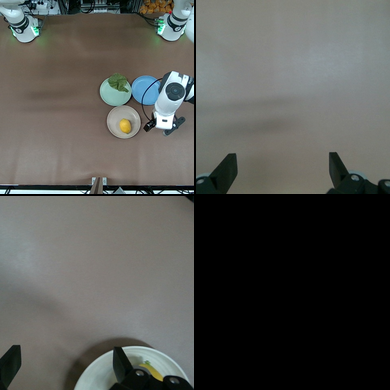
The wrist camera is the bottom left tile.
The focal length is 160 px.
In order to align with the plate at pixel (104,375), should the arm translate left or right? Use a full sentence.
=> Relative to the end effector, the plate at pixel (104,375) falls on the right.
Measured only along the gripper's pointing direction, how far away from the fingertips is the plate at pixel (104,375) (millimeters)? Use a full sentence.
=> Measured along the approach axis, the fingertips are short of the plate at pixel (104,375) by 84 mm.
